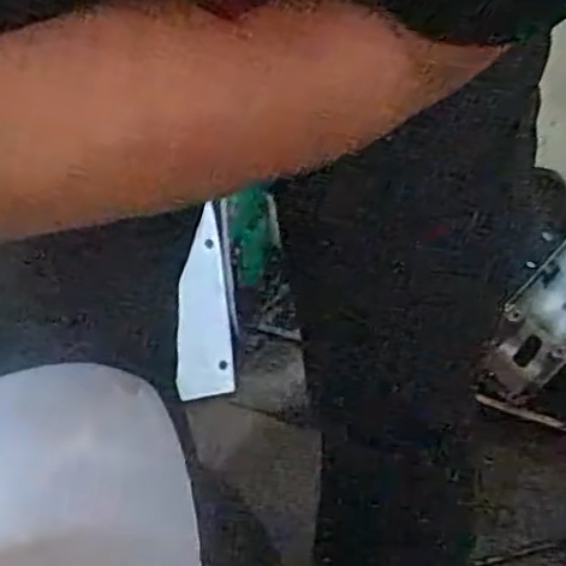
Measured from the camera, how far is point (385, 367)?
1.369m

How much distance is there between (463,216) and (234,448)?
571 millimetres

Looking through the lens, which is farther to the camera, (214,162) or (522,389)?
(522,389)

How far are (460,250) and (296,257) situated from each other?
0.339 metres

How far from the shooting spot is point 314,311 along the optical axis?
1482 millimetres

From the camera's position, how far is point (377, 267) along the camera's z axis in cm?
145.3

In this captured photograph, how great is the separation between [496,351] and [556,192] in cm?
27.7

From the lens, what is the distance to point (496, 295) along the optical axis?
1.278 metres

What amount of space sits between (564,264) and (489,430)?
0.293 m

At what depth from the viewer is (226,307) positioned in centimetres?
134.0

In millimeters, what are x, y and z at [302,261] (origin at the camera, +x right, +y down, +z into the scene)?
(37, -41, 1530)

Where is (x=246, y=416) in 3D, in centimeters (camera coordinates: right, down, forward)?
(-6.0, 22.0, 128.0)

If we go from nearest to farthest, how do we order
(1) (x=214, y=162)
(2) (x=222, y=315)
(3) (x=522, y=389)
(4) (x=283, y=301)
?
(1) (x=214, y=162) → (3) (x=522, y=389) → (2) (x=222, y=315) → (4) (x=283, y=301)

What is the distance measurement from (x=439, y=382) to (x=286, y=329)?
0.999ft

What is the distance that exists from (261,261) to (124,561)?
107.9 cm

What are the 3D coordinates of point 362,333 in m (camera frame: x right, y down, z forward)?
(0.145, 0.092, 1.423)

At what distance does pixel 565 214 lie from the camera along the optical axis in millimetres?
1239

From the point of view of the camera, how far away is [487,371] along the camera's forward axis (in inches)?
48.40

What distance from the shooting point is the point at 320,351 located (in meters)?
1.372

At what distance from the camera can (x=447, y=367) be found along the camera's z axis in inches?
50.02

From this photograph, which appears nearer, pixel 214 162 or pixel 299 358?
pixel 214 162

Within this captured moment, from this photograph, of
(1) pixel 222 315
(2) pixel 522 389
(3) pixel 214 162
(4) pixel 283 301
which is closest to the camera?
(3) pixel 214 162

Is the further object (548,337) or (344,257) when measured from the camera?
(344,257)
